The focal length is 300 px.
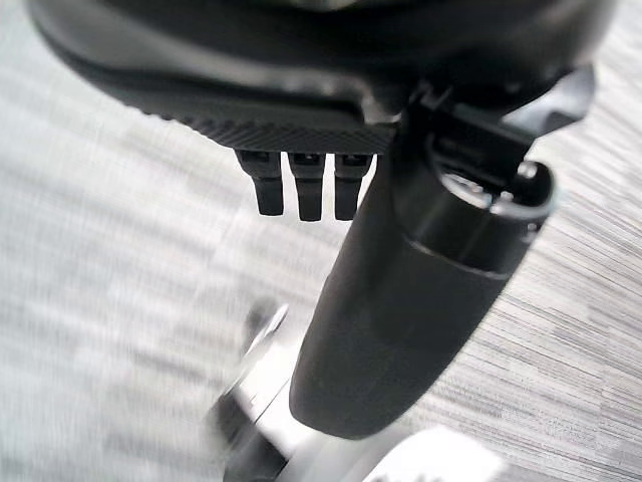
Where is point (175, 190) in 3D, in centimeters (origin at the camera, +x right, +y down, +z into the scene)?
(-29.2, -11.1, 55.5)

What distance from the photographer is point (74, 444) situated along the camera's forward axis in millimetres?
457

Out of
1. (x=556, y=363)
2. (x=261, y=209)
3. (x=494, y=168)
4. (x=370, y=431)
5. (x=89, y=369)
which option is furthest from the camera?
(x=556, y=363)

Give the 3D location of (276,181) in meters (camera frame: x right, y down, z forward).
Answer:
(-0.029, -0.034, 0.146)

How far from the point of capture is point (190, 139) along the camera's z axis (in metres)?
0.576

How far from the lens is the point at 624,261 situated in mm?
812

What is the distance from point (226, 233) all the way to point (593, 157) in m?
0.985

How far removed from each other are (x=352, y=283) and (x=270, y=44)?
0.154 feet

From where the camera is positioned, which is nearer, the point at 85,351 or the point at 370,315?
the point at 370,315

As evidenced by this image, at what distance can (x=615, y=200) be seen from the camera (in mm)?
838

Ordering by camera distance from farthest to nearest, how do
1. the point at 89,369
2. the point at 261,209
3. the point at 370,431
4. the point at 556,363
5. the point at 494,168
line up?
the point at 556,363
the point at 89,369
the point at 261,209
the point at 370,431
the point at 494,168

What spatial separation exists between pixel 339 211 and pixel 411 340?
0.104m

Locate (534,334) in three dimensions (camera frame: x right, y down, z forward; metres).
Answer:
(0.461, 0.193, 0.707)

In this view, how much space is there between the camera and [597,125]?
868mm

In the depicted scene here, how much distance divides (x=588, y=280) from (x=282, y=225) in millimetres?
777

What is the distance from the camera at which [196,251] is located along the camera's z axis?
545 millimetres

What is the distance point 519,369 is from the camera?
2.236ft

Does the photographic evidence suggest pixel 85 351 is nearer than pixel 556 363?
Yes

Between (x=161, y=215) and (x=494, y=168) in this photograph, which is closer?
(x=494, y=168)

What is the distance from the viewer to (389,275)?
0.061m

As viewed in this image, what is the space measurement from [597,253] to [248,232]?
87.7 centimetres

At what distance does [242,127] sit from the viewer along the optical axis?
0.207ft

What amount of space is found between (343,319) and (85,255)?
60.2 centimetres
